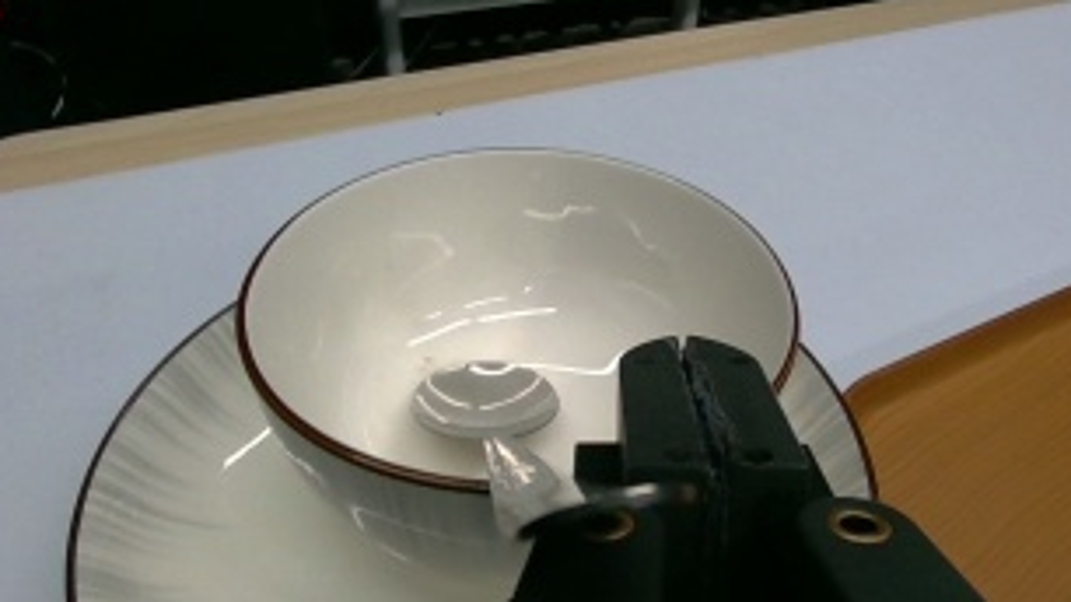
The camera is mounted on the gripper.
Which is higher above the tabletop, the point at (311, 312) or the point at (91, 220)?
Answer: The point at (311, 312).
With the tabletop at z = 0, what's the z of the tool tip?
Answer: 9.6 cm.
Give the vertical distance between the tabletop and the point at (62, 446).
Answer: 0.0 cm.
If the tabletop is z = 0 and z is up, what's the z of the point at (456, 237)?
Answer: 5.9 cm.
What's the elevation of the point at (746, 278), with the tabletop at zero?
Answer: 7.1 cm.
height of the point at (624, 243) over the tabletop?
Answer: 6.0 cm.
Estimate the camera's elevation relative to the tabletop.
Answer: 17.9 cm.
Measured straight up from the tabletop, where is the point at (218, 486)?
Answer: 1.6 cm.
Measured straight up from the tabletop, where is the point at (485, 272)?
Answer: 5.0 cm.
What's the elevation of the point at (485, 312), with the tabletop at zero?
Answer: 4.0 cm.
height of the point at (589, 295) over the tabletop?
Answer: 4.6 cm.
